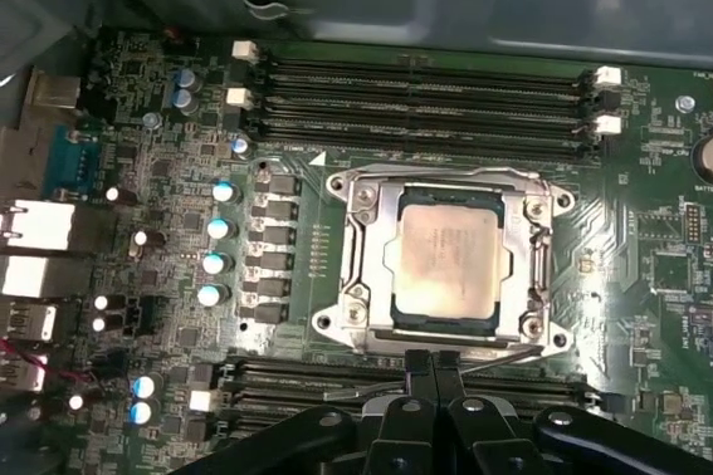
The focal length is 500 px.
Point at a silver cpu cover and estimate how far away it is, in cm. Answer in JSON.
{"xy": [445, 267], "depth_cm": 19.4}
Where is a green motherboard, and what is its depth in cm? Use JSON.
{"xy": [669, 260], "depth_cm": 20.3}
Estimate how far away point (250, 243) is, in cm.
20.4
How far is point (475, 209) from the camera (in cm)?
19.9
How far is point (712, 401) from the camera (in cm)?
19.4
